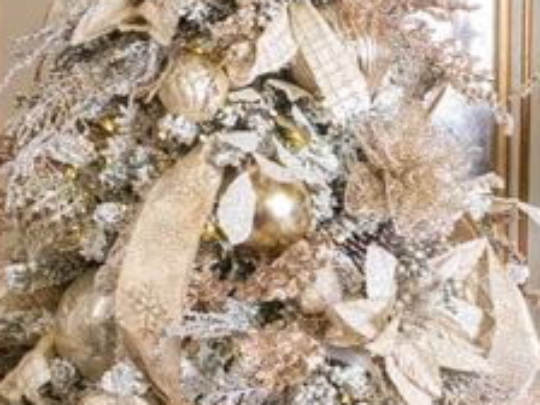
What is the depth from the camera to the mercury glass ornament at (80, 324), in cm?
211.3
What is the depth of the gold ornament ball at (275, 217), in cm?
207.6
